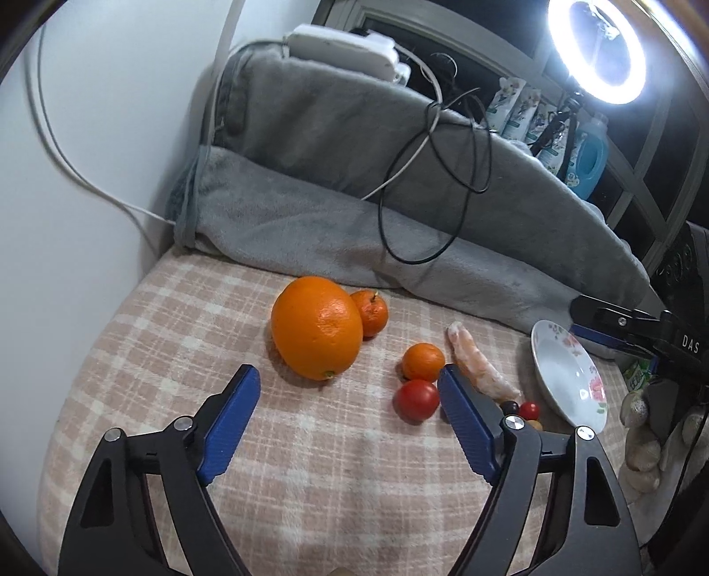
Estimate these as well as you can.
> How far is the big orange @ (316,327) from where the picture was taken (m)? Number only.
0.165
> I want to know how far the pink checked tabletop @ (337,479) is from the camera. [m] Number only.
0.142
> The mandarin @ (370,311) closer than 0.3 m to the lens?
Yes.
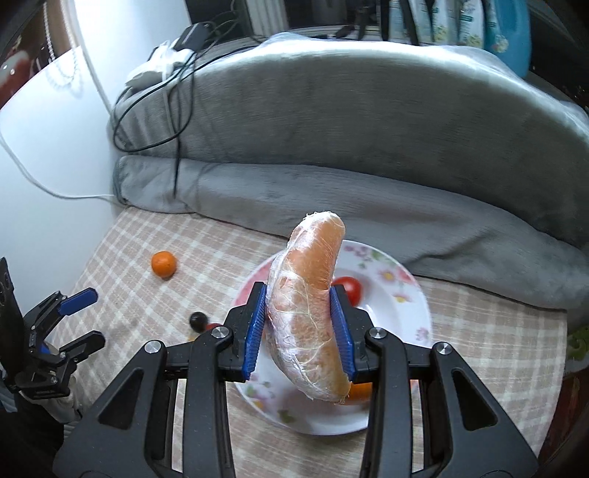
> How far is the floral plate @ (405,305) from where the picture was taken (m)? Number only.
0.176
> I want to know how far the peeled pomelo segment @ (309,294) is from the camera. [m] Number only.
0.105
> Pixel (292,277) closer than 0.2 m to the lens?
Yes.
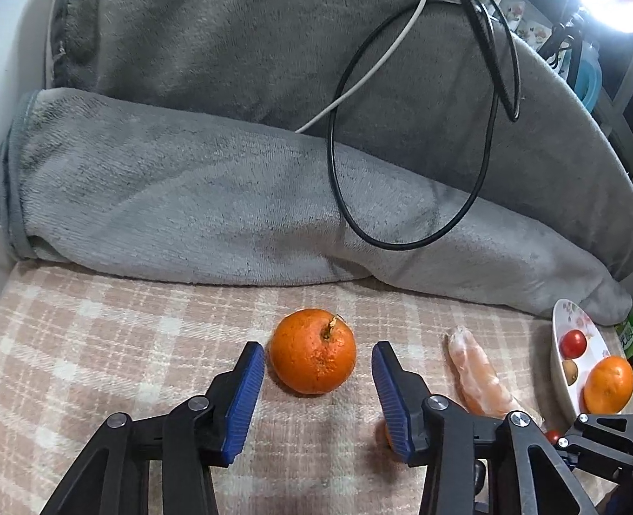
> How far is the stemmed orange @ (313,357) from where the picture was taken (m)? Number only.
0.115
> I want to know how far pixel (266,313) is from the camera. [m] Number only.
0.153
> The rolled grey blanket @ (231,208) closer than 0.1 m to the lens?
No.
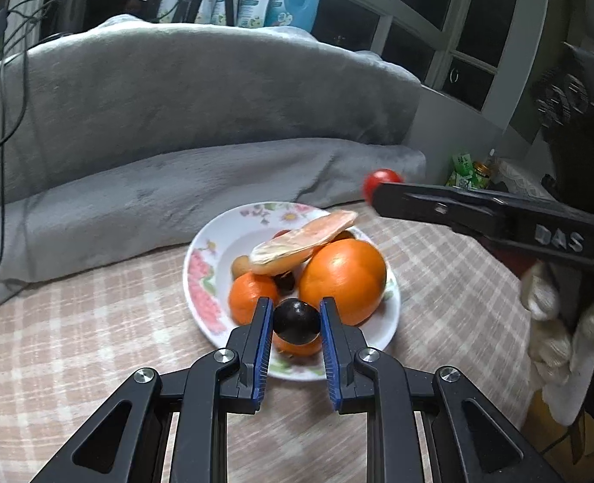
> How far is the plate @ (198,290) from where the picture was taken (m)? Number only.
0.179
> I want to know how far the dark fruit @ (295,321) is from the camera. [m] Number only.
0.111
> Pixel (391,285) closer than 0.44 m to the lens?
Yes.
